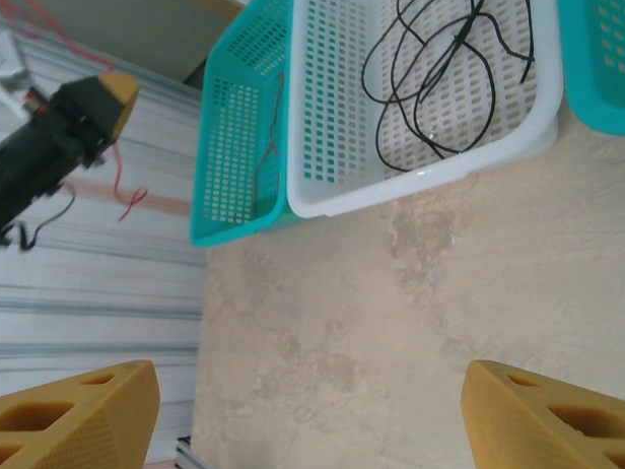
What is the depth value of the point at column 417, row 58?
Roughly 17.4 in.
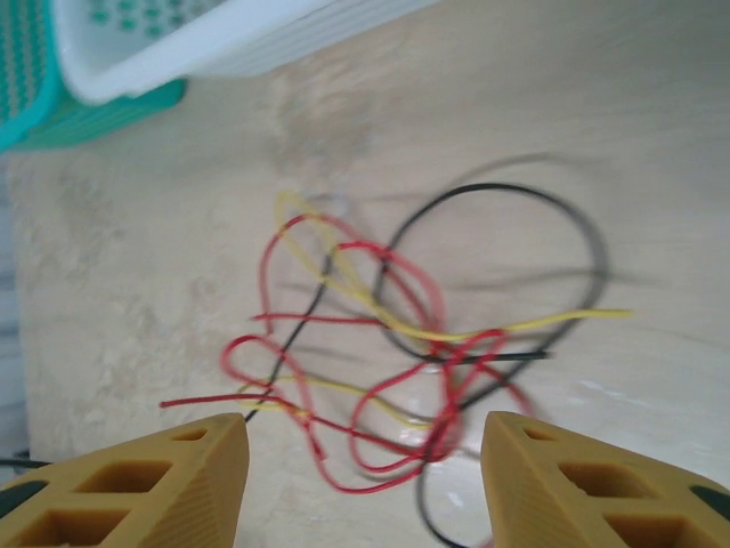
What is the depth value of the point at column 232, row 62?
Roughly 9.4 in.
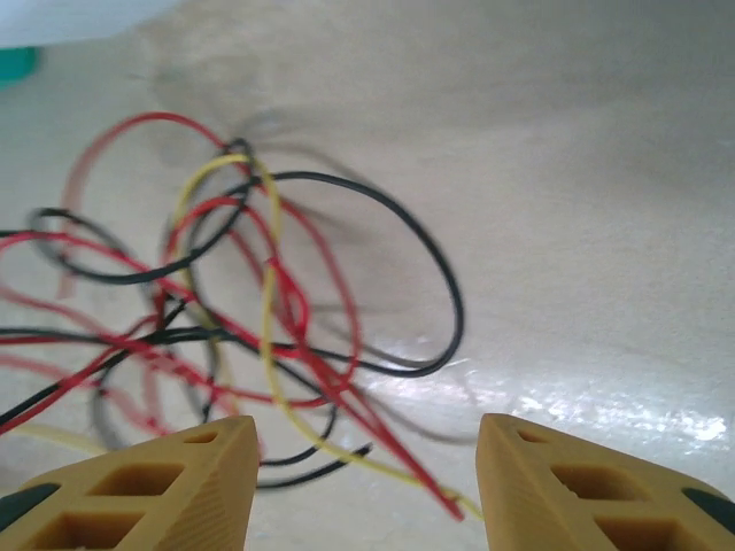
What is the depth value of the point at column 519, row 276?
Roughly 6.5 in.
